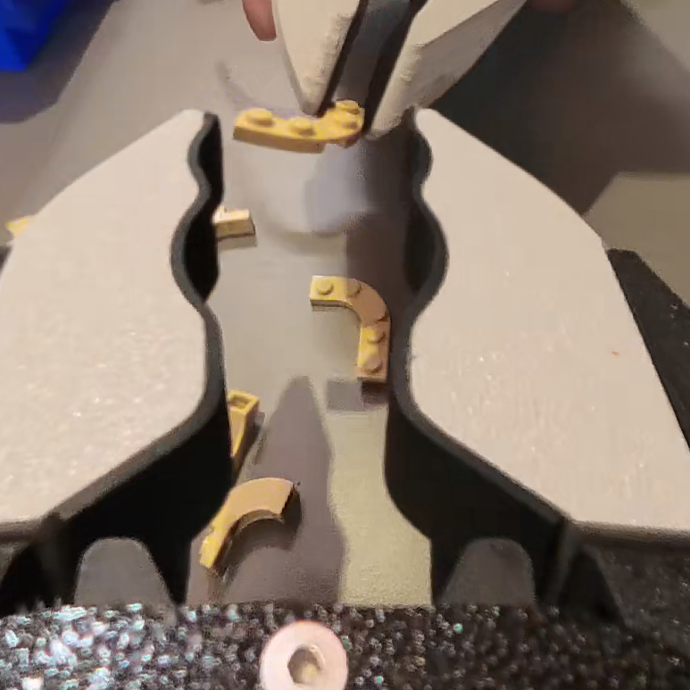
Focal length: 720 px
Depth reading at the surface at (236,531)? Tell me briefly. About 18.4 centimetres.
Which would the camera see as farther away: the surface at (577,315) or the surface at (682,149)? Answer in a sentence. The surface at (682,149) is the more distant one.
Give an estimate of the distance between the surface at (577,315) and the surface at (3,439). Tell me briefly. Roughly 6.2 centimetres in a straight line.
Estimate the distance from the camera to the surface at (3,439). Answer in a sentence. The surface at (3,439) sits about 7.1 centimetres away.
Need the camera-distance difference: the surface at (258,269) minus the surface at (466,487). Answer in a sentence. It's 14.7 centimetres deeper.
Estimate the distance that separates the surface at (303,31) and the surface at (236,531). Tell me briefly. Roughly 11.7 centimetres in a straight line.
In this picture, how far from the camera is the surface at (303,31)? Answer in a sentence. The depth is 13.7 centimetres.
